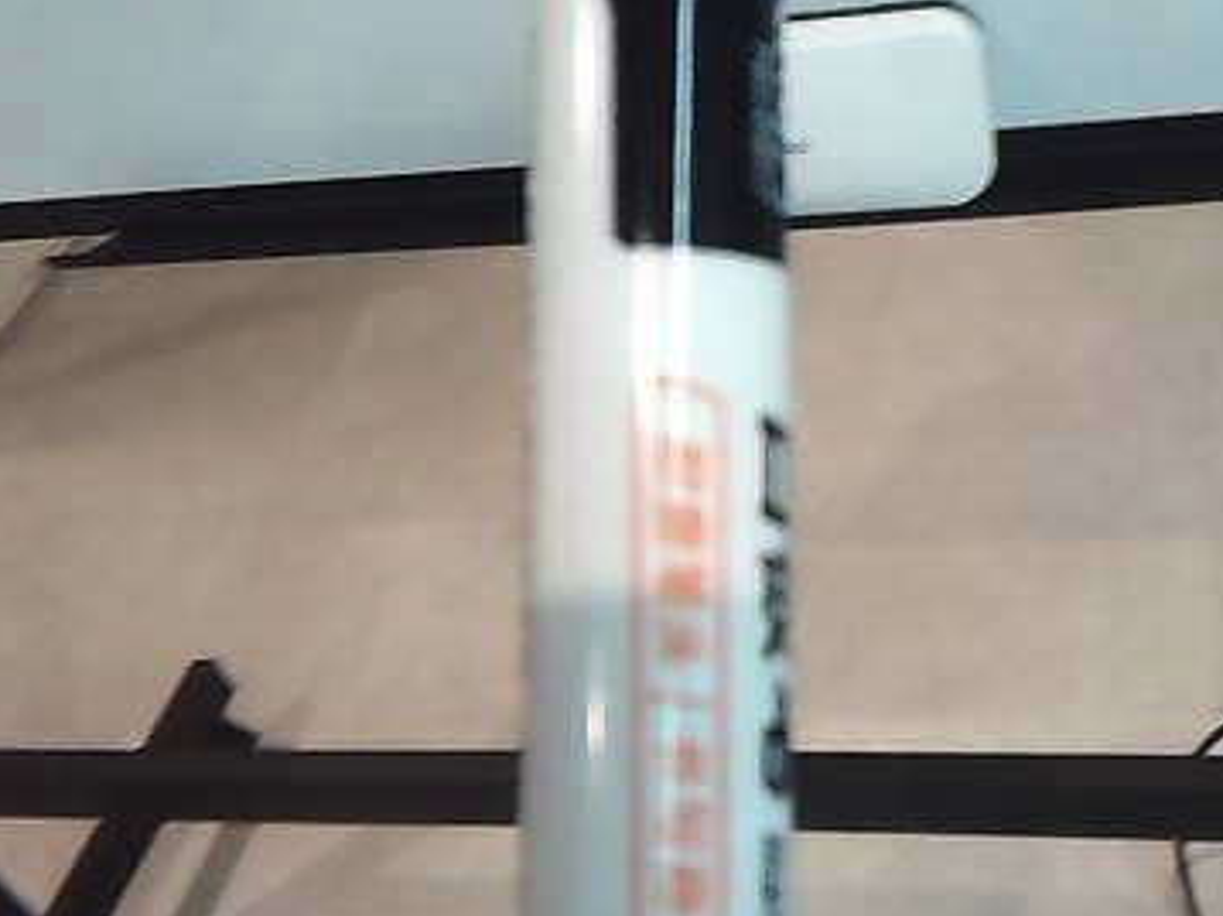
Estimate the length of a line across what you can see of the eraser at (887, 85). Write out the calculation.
Real size ≈ 6.0 cm
Opposite edges: (884, 5), (893, 209)
Apparent size = √((893 - 884)² + (209 - 5)²) = 204 px
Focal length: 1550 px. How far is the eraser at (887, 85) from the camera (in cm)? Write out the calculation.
Depth = focal length × real size / apparent size = 1550 × 6.0 / 204 = 45.6 cm
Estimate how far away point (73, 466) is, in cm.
165.9
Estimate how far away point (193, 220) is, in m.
0.557
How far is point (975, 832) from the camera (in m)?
0.738
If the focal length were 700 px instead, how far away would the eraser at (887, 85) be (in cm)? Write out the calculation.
Depth = focal length × real size / apparent size = 700 × 6.0 / 204 = 20.6 cm
